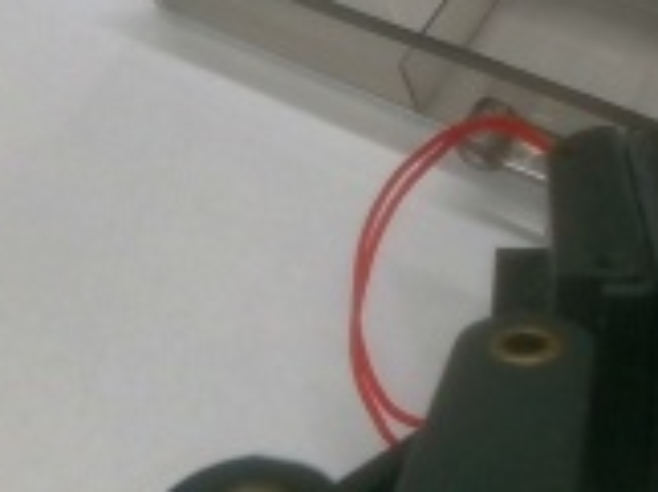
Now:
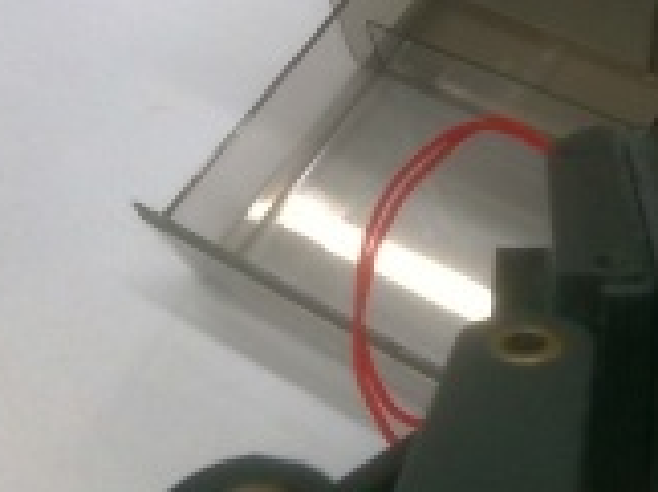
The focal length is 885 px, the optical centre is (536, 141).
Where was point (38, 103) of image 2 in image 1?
out of view
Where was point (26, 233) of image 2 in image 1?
out of view
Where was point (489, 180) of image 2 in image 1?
out of view
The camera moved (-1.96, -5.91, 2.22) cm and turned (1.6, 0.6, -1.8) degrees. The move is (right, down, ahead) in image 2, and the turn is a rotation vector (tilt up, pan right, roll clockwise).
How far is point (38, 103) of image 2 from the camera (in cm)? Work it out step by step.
Same point in image 1: out of view, so can't triangulate
Depth by eye ≈ 22.7 cm
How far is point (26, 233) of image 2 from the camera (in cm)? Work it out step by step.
Same point in image 1: out of view, so can't triangulate
Depth by eye ≈ 20.3 cm
